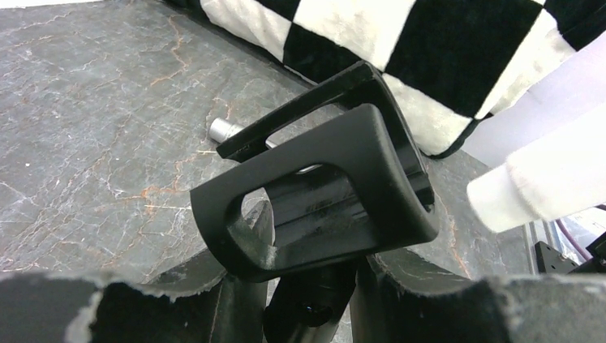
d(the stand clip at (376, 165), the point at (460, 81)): 460 mm
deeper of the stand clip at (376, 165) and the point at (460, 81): The point at (460, 81)
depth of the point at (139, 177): 310 mm
